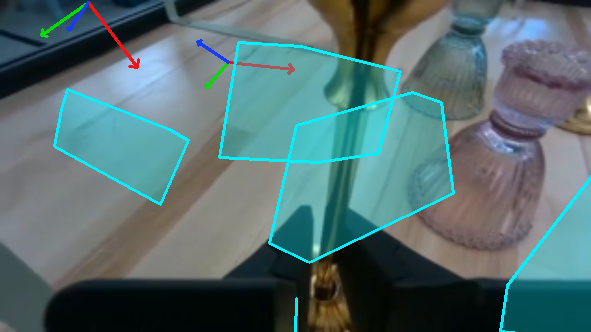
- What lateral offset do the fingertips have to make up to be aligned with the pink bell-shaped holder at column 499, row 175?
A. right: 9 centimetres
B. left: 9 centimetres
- A.
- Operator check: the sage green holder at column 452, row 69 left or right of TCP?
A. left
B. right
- B.
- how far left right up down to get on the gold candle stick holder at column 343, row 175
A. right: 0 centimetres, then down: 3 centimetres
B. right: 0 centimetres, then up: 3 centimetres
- B.
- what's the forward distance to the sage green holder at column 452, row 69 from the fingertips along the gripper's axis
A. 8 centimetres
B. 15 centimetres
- B.
